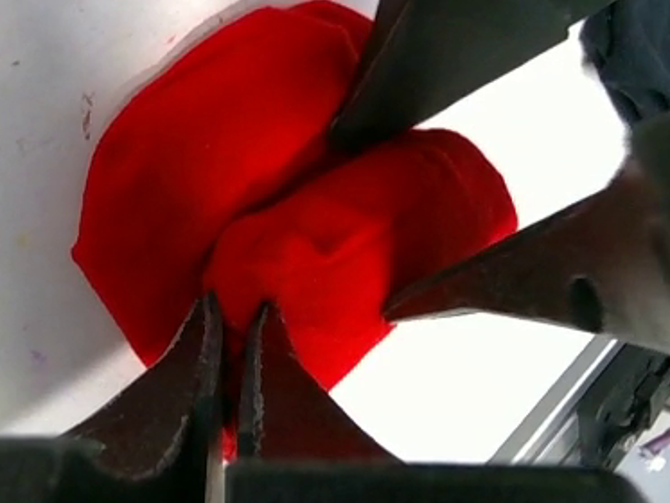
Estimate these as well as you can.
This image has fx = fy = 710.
In the left-right direction, how far is the red fabric near x=216, y=191 from the fingers? [millimeters]
=> left by 5 mm
What's the z-distance of the red fabric near x=216, y=191 from the camera? [millimeters]
=> 140 mm
